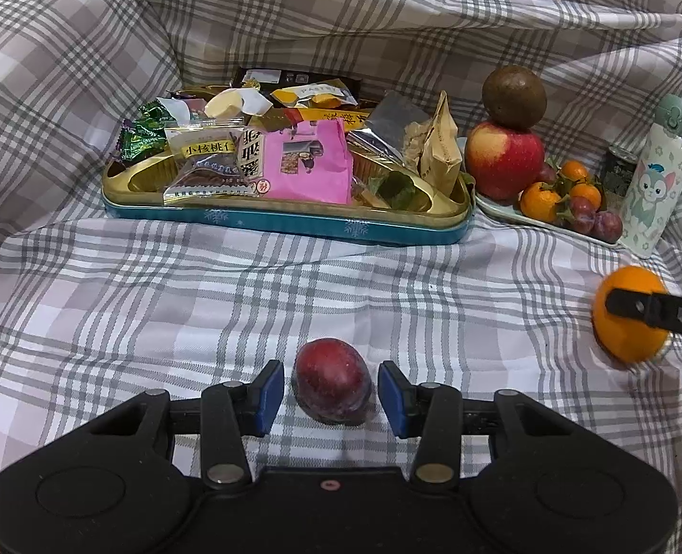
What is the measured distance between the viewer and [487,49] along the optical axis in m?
0.299

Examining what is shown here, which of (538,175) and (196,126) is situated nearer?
(196,126)

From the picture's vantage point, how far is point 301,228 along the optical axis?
0.243m

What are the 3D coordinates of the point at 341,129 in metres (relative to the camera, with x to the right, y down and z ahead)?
(0.001, -0.113, 0.256)

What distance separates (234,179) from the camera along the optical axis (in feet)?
0.762

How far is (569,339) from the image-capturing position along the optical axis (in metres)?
0.217

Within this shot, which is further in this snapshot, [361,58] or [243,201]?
[361,58]

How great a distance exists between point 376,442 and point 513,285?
0.157 m

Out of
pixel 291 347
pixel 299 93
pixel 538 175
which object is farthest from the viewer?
pixel 299 93

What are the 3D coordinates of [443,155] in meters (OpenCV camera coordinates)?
(0.078, -0.093, 0.251)

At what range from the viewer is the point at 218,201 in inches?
9.10

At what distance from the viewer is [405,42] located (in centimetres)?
31.8

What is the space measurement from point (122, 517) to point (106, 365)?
160 mm

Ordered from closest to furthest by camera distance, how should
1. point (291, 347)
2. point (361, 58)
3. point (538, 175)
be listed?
point (291, 347) → point (538, 175) → point (361, 58)

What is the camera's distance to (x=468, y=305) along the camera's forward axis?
227mm

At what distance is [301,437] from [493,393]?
11.2 cm

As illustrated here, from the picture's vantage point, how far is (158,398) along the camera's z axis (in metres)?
0.084

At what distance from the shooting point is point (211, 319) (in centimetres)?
19.7

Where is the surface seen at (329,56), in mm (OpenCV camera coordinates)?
(-11, -244, 337)

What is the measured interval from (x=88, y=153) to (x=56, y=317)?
14.4 cm

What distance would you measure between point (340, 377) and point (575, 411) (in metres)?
0.160

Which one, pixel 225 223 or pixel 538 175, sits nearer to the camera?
pixel 225 223
